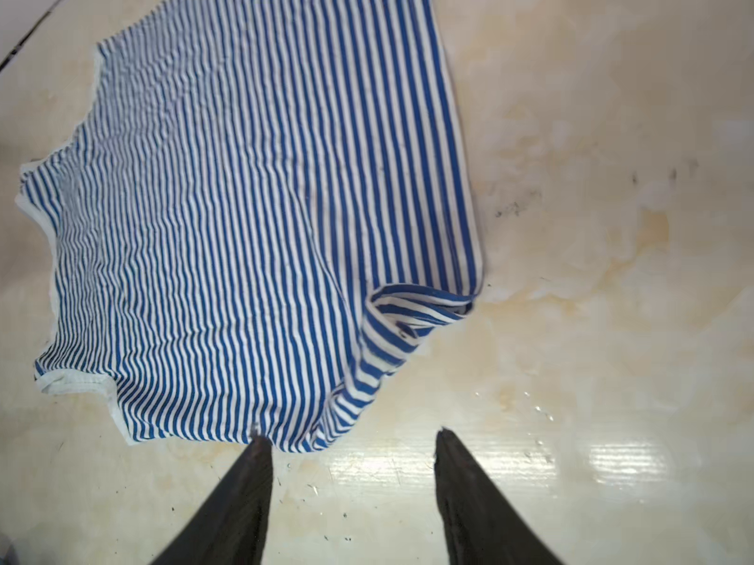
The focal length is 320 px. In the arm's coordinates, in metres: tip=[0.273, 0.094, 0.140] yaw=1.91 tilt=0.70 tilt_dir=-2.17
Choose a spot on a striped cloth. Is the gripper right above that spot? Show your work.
Striped cloth: at (249, 205)
Where the gripper would land: (435, 366)
Offset right in the image: about -0.156 m
Offset up in the image: about 0.118 m
Image right, in the arm's axes = (cos(yaw), sin(yaw)) = (cos(1.91), sin(1.91)) = (-0.333, 0.943)
Image up, in the arm's axes = (-sin(yaw), cos(yaw)) = (-0.943, -0.333)
Move = offset right * image right + offset up * image up = -0.156 * (-0.333, 0.943) + 0.118 * (-0.943, -0.333) = (-0.059, -0.186) m
Goal = tip + move = (0.273, 0.094) + (-0.059, -0.186) = (0.214, -0.092) m
Distance to move = sqrt((-0.059)^2 + (-0.186)^2) = 0.195 m
Lined up (within 0.02 m)? 0.195 >= 0.02, so no
